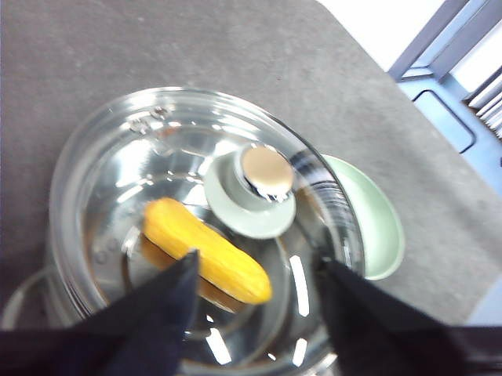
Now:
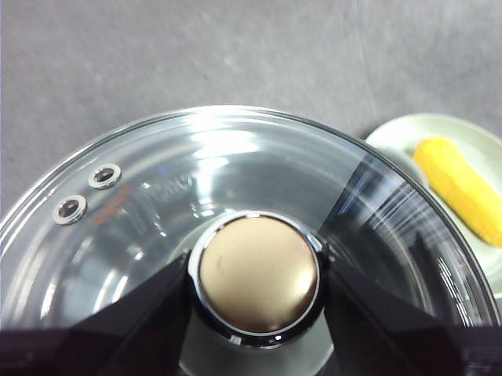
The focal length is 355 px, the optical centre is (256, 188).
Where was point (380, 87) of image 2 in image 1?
[298, 132]
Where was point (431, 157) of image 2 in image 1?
hidden
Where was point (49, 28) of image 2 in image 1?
[35, 11]
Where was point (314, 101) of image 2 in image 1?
hidden
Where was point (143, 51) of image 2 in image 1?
[120, 55]
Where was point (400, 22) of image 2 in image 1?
[315, 95]
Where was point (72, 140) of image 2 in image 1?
[47, 104]
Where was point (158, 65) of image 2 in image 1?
[132, 69]
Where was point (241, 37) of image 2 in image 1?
[202, 69]
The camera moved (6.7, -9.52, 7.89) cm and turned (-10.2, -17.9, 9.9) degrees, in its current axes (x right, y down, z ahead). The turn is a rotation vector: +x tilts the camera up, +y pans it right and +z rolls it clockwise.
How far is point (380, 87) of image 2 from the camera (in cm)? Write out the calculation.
In image 1: (298, 132)
Lens distortion: small
Without the rotation = (298, 132) rotated by (10.2, 17.9, -9.9) degrees = (406, 38)
Parallax in y = 38 - 87 = -49 px
Pixels from centre = 38 - 188 = -150 px
Depth = (focal length * move down - pixels from centre * move ahead) / parallax = (355 * (-9.52) - (-150) * 7.89) / (-49) = (-3379.6 - (-1183.5)) / (-49) = -2196.1 / (-49) = 44.8 cm
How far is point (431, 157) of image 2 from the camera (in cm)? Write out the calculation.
In image 1: hidden, so can't triangulate
Estimated depth ~ 36.4 cm
